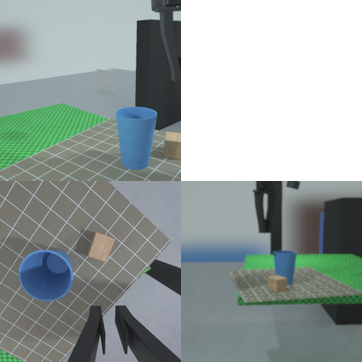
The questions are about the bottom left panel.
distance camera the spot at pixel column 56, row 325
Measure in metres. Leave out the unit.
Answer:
0.356
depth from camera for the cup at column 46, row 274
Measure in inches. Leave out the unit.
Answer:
11.3
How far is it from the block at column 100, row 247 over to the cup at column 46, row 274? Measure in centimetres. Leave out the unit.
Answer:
12.5
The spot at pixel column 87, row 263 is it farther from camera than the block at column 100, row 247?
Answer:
Yes.
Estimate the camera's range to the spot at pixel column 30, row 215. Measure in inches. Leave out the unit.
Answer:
11.2
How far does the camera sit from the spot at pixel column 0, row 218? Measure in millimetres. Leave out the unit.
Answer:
282
